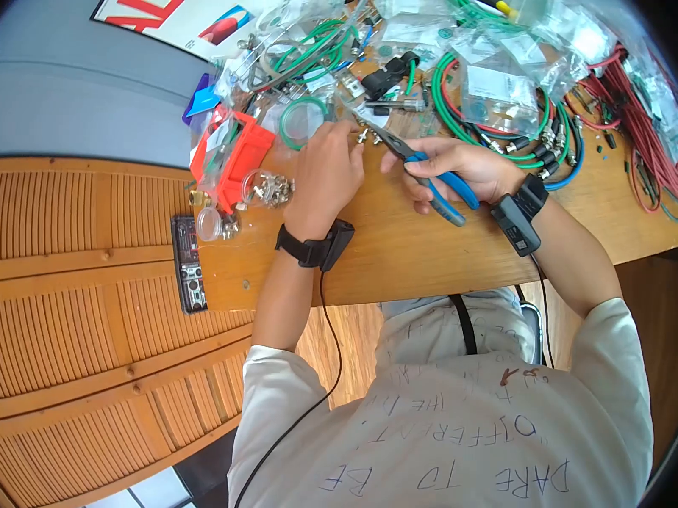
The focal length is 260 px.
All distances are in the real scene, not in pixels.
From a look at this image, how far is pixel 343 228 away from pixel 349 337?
38.59 inches

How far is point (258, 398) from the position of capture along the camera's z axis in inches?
10.72

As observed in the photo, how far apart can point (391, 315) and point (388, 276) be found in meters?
0.182

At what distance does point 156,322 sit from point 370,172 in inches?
35.04

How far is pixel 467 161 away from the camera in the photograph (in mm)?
234

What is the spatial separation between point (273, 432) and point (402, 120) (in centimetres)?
44.4

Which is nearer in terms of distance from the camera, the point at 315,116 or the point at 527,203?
the point at 527,203

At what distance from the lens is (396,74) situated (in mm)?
317

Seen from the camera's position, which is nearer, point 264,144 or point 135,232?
point 264,144

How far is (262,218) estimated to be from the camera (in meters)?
0.466

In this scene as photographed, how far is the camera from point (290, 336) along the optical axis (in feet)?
1.148

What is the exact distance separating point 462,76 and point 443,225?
0.738 ft

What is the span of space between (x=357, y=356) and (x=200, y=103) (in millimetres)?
1219

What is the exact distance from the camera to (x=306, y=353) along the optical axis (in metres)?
1.346

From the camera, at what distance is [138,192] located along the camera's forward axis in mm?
751

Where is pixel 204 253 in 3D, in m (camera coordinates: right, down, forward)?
(-0.307, -0.004, 0.544)

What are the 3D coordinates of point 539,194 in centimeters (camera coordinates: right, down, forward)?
(22.8, -6.8, 22.6)

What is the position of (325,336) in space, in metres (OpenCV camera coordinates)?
(-0.063, 0.418, 1.277)

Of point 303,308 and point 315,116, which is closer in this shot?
point 303,308

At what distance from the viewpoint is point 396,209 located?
36.2 cm

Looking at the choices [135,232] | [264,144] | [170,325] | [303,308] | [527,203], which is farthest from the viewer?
[170,325]

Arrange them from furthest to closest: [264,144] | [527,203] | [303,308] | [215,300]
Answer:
[215,300]
[264,144]
[303,308]
[527,203]

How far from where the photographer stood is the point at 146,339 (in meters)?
0.708
